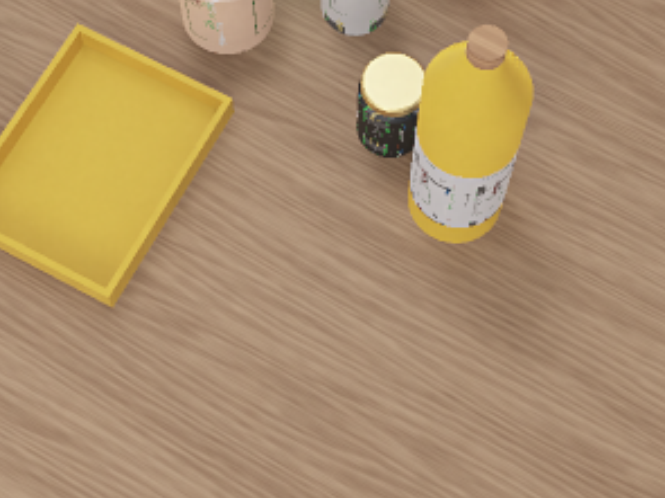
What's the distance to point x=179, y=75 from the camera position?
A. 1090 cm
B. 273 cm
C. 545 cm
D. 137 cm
D. 137 cm
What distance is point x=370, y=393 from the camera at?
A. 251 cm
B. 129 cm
B. 129 cm
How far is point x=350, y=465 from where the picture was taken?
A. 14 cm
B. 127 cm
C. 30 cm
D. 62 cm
B. 127 cm
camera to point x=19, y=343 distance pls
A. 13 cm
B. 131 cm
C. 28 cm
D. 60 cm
B. 131 cm
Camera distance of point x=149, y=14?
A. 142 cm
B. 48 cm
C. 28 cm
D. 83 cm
A. 142 cm
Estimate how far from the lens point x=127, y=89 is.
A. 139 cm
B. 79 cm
A. 139 cm
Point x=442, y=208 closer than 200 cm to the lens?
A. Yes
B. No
A. Yes
